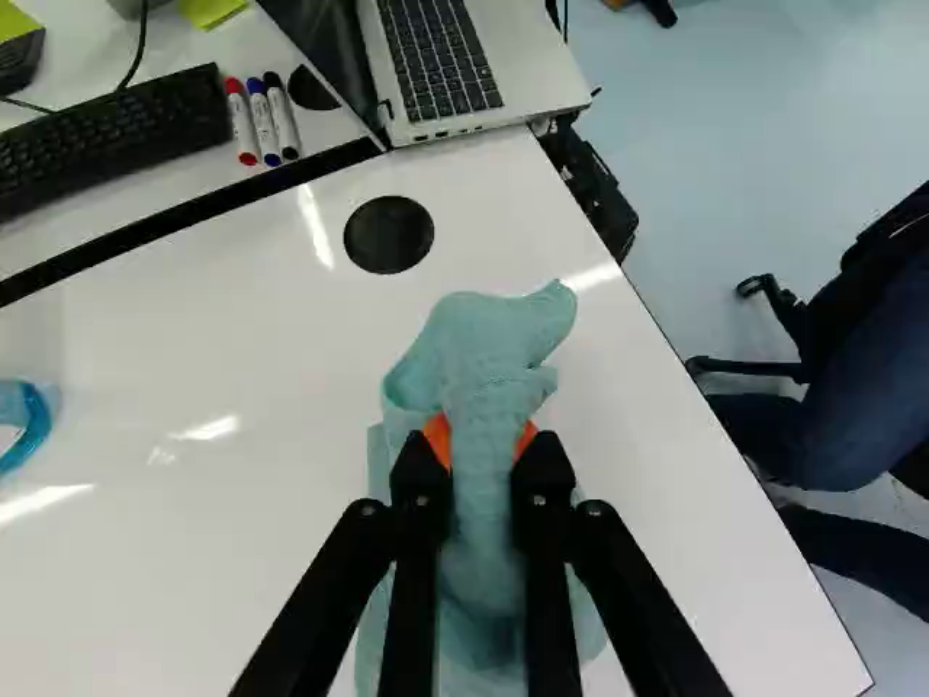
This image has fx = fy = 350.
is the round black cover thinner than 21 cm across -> Yes.
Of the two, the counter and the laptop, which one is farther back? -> The laptop.
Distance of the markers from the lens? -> About 35.8 cm.
